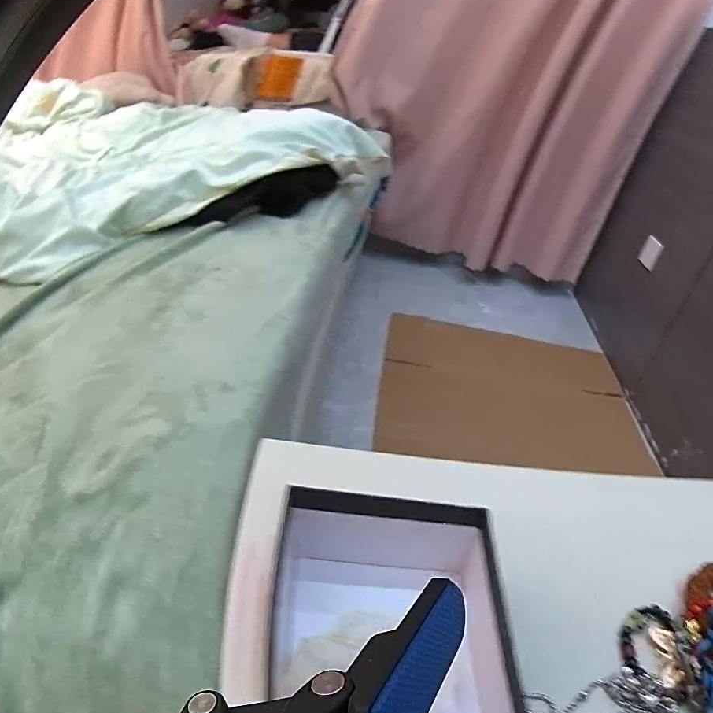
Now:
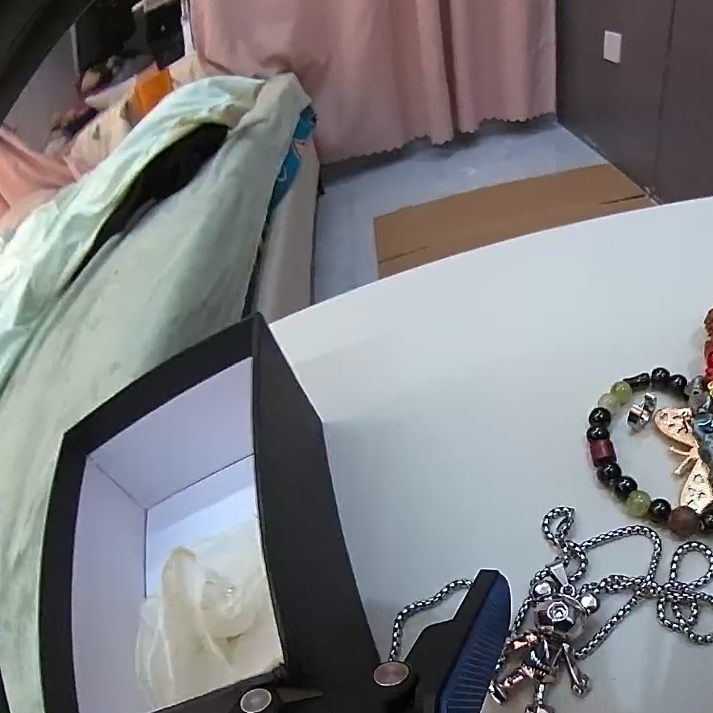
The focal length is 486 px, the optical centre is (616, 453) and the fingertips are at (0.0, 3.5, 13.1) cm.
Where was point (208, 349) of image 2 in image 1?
[432, 505]
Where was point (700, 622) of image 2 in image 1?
out of view
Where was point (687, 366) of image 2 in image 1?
[670, 605]
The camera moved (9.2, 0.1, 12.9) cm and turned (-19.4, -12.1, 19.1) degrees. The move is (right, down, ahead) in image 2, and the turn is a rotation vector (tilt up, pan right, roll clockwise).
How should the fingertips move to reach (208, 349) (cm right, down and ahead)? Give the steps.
In image 1: (432, 505)
Lens distortion: too large to triangulate
Estimated depth ≈ 11.4 cm
Right of the camera ≈ -13.3 cm
Down from the camera ≈ -3.4 cm
From the fingertips = (right, down, depth) − fingertips = (-13.3, -3.4, 11.4) − (0.0, 3.5, 13.1) = (-13.3, -6.9, -1.7) cm
Between the fingers? no
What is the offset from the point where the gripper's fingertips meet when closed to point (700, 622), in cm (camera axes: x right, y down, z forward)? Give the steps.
In image 1: out of view, so can't triangulate
Estimated depth ≈ 13.4 cm
Right of the camera ≈ 2.4 cm
Down from the camera ≈ 4.9 cm
From the fingertips = (right, down, depth) − fingertips = (2.4, 4.9, 13.4) − (0.0, 3.5, 13.1) = (2.4, 1.4, 0.3) cm
Between the fingers? maybe
